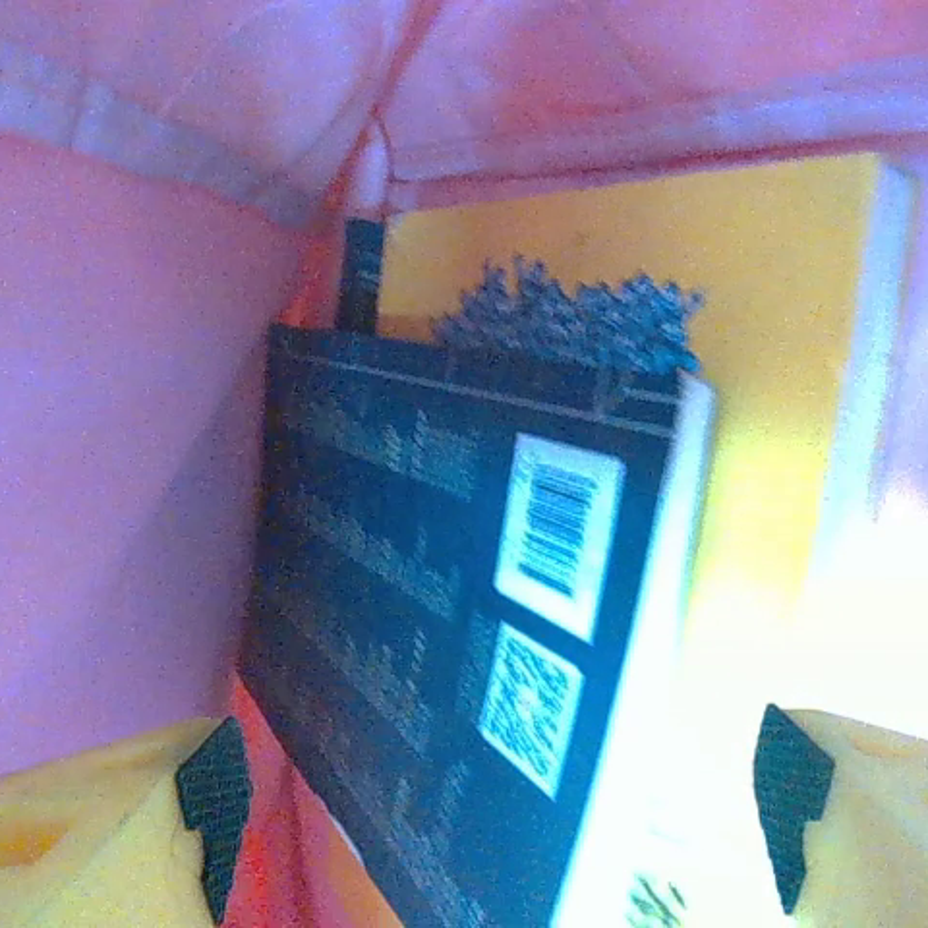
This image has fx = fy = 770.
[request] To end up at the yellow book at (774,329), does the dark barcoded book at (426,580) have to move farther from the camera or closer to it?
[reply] Closer.
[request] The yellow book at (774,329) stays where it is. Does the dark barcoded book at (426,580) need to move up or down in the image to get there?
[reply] Up.
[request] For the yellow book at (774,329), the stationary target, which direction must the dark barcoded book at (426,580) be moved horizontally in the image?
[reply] Right.
